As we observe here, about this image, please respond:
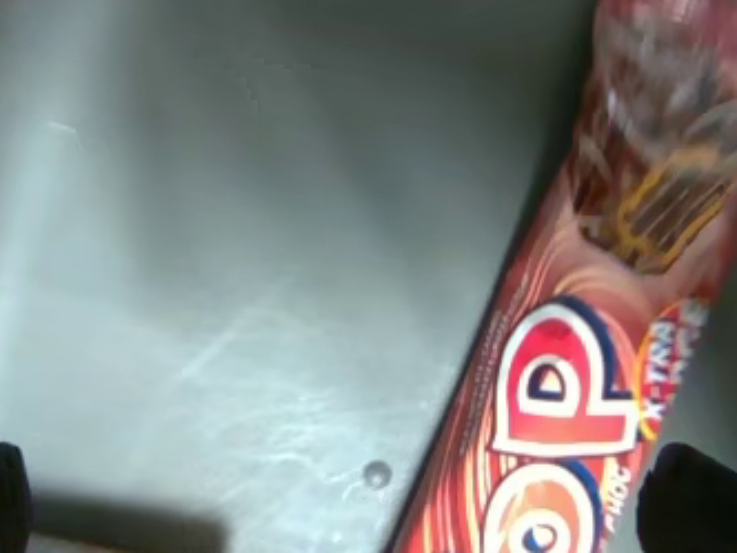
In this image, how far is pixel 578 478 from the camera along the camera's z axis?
155 millimetres

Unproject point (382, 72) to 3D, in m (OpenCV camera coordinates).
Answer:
(0.003, -0.047, 0.163)

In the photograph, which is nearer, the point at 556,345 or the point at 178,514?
the point at 556,345

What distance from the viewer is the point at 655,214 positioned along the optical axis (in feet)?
0.49

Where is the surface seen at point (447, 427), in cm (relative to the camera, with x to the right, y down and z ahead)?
(1.8, 3.4, 17.0)

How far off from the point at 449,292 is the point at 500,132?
3.9 cm

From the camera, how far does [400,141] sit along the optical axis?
16.6 cm

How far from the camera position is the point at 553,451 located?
6.05 inches

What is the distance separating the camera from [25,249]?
0.17 metres

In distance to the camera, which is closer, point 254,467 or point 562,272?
point 562,272

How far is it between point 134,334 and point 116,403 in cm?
1.8

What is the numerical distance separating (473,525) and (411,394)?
0.103 ft

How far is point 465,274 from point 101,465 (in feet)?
0.33

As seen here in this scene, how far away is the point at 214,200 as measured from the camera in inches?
6.55

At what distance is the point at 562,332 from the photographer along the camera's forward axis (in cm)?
15.2

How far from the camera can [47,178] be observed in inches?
6.46

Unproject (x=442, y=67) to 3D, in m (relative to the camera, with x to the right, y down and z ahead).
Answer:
(0.017, -0.048, 0.164)

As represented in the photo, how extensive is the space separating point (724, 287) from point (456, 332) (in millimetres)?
63

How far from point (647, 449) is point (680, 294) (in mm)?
34

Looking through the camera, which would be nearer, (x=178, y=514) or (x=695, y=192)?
(x=695, y=192)

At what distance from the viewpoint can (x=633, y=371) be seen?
152 millimetres
